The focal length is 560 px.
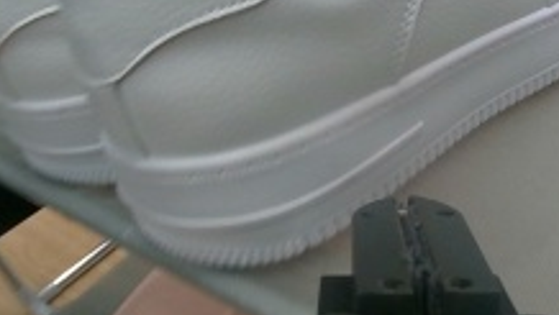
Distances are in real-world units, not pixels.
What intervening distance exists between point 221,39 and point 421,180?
86mm

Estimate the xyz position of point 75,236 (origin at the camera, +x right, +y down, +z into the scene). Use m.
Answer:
(-0.177, 0.071, 0.513)

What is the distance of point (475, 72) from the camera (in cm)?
18.2

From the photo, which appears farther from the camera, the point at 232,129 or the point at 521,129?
the point at 521,129

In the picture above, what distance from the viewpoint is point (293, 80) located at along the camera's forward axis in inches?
5.81

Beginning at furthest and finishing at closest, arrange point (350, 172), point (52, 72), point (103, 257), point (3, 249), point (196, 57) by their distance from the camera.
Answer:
point (3, 249), point (103, 257), point (52, 72), point (350, 172), point (196, 57)

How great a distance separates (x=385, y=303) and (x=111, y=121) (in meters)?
0.103

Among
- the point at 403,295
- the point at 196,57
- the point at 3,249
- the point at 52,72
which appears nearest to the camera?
the point at 403,295

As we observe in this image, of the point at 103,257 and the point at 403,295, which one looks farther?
the point at 103,257

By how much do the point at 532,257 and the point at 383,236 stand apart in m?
0.082

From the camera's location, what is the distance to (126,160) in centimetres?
15.9

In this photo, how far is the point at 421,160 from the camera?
181 millimetres

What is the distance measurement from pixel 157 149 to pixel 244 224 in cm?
3.0

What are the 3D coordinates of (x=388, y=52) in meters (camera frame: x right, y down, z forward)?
(0.031, -0.030, 0.159)

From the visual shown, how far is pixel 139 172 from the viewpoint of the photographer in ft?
0.517

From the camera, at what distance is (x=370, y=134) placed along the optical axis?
0.164 metres

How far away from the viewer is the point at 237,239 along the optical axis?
16.0cm

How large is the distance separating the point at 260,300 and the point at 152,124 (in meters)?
0.054

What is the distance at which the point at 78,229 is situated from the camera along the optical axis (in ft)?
1.713

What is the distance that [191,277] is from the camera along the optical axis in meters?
0.170

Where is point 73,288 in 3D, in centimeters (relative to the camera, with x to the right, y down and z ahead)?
(-16.2, 10.5, 45.9)

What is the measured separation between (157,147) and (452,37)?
0.308ft

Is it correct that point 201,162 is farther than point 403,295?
Yes
